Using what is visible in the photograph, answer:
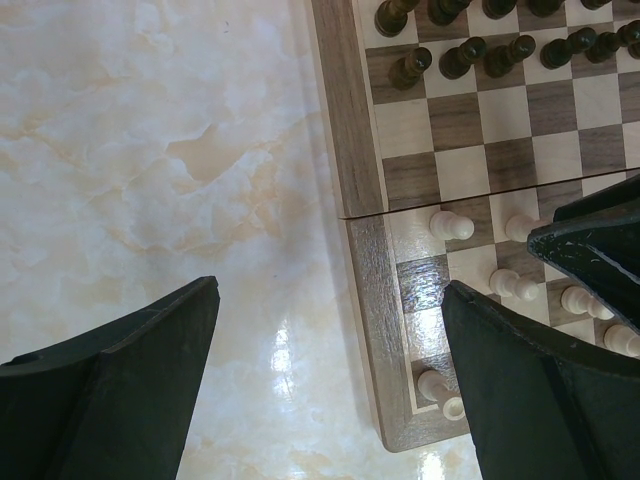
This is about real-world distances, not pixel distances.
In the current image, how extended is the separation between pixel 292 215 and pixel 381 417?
131 millimetres

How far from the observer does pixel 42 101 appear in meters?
0.208

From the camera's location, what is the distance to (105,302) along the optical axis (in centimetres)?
22.2

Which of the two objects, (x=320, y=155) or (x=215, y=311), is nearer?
(x=215, y=311)

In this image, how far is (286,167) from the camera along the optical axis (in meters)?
0.231

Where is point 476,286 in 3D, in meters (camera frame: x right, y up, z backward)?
(0.089, -0.027, -0.229)

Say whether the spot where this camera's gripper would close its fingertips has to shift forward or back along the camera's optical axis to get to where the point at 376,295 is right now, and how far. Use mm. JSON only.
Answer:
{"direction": "forward", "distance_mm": 71}

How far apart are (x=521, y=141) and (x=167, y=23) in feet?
0.694

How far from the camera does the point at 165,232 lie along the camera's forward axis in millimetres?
224

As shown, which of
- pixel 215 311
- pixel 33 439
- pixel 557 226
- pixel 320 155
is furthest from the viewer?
pixel 320 155

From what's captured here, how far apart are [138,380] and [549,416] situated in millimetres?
88

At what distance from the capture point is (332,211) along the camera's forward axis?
0.781 feet

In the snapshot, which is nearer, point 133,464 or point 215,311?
point 133,464

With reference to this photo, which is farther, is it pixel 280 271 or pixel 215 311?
pixel 280 271

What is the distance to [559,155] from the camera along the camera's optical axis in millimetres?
230

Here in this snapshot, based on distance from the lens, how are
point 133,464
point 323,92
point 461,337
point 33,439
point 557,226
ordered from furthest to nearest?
point 323,92
point 557,226
point 461,337
point 133,464
point 33,439

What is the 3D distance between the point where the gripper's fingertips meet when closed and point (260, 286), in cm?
9.5

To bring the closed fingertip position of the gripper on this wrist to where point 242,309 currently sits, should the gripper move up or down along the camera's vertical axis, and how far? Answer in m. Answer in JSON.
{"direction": "down", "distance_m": 0.022}

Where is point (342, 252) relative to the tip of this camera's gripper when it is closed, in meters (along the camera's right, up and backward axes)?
(0.010, 0.012, -0.092)

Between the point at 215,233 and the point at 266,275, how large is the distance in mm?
39

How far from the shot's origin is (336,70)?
0.207m

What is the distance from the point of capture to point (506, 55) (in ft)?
0.661

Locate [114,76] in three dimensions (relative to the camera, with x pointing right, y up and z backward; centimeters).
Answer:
(-11.6, 9.0, -21.3)

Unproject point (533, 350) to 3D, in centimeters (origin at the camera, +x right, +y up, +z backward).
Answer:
(4.4, -2.3, -8.2)

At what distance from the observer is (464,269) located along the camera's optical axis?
8.94 inches

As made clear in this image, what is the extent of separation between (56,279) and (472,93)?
25.6 centimetres
